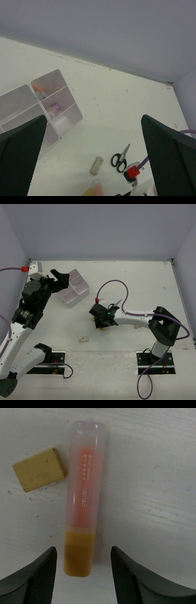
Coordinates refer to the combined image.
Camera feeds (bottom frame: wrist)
the orange highlighter seen at x=84, y=500 measured length (m): 0.117
the orange highlighter seen at x=84, y=500_width (m): 0.023
camera-to-orange highlighter seen at x=84, y=500 distance (m): 0.143
